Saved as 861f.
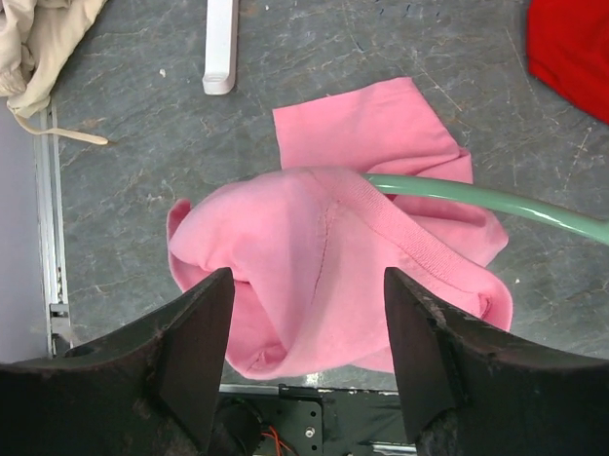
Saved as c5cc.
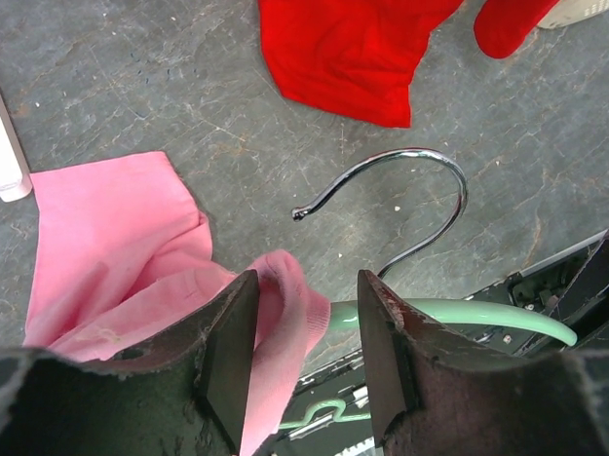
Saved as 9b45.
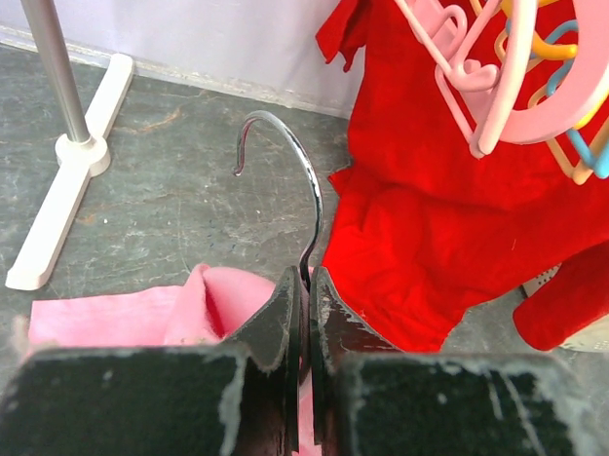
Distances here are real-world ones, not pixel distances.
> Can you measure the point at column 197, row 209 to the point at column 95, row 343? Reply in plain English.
roughly 19.7 centimeters
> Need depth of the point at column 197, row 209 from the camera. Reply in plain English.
Depth: 50.8 centimeters.
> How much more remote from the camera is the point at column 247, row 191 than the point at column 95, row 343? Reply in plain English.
My estimate is 15.6 centimeters.
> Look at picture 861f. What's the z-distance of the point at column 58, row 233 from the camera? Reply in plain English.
Close to 49.3 centimeters.
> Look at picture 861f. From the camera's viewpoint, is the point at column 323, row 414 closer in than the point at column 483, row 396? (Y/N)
N
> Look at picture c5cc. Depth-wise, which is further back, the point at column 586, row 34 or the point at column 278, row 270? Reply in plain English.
the point at column 586, row 34
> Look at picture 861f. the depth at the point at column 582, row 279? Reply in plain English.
It's about 38.2 centimeters away.
